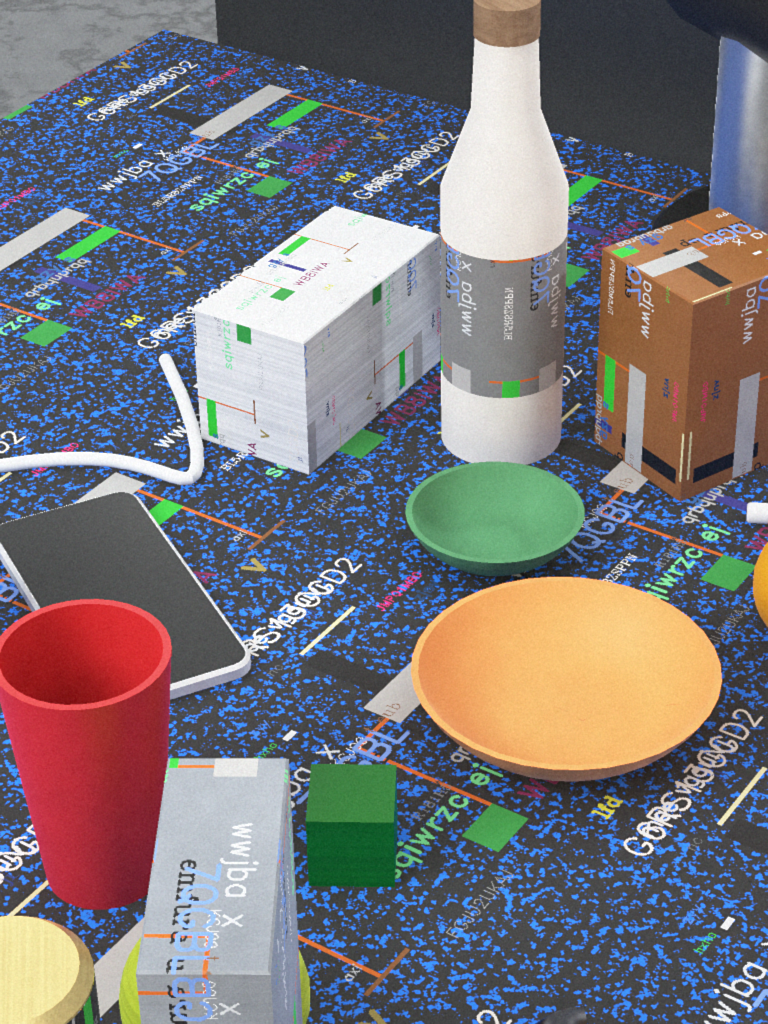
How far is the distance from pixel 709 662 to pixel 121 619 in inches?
9.94

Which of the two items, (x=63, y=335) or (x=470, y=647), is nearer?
(x=470, y=647)

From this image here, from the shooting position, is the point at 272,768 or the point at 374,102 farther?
the point at 374,102

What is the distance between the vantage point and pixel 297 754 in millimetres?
978

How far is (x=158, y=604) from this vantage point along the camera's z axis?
105.2 cm

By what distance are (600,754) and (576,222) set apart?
0.478 m

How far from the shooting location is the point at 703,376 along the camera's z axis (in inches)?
42.97

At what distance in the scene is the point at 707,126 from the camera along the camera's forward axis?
4.871 ft

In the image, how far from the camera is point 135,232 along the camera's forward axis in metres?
1.363

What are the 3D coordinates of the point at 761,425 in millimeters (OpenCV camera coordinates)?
(182, -42, 1133)

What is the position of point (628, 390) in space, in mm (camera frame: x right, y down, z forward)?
(118, -58, 1130)

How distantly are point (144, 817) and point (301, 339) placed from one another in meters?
0.303

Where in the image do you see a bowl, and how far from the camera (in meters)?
[566, 677], 1.011 meters

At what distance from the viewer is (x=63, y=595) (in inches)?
41.68

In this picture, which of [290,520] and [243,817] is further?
[290,520]

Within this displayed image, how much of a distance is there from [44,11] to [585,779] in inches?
123.54

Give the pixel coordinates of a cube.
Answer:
(352, 825)

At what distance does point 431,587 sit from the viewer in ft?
3.520

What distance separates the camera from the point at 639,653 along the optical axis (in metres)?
1.011
